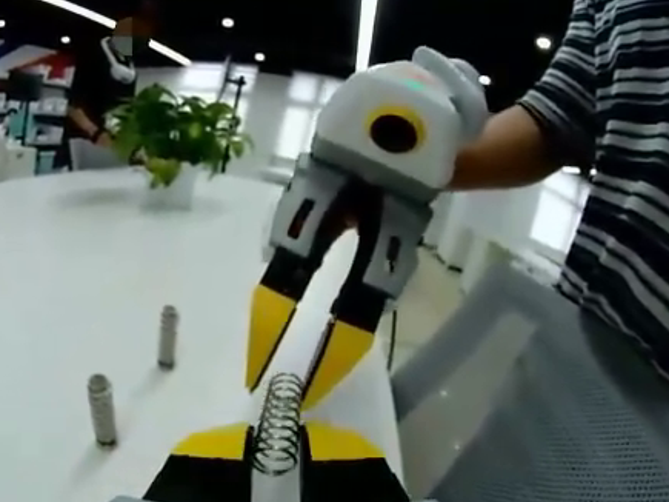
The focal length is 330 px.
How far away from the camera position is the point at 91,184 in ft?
2.853

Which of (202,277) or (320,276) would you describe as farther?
(320,276)

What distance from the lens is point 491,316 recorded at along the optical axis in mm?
284

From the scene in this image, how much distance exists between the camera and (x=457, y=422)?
0.853 ft

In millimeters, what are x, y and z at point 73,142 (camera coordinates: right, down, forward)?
(-1079, -494, 997)

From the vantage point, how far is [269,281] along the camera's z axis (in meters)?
0.151

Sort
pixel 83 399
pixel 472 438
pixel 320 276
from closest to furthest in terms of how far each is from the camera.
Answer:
pixel 83 399 → pixel 472 438 → pixel 320 276

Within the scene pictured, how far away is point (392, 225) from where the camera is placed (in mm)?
179

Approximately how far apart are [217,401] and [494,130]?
372 mm

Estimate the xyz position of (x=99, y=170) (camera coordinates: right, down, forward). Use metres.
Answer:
(-1.027, -0.386, 1.145)

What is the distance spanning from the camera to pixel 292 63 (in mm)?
4413

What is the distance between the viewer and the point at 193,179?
78.2cm

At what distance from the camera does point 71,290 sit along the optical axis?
11.31 inches

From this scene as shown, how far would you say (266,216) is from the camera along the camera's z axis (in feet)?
3.143

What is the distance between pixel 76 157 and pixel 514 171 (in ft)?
4.964

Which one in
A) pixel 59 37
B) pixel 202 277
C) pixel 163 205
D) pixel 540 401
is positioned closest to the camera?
pixel 540 401

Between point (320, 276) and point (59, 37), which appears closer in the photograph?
point (320, 276)

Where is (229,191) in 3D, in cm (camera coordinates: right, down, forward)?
(-41.4, -24.2, 124.6)

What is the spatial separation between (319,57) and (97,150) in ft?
13.349

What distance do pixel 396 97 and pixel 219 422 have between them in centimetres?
23.5

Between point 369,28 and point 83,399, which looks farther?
point 369,28

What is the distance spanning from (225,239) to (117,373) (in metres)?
0.450

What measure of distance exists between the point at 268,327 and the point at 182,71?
5534mm
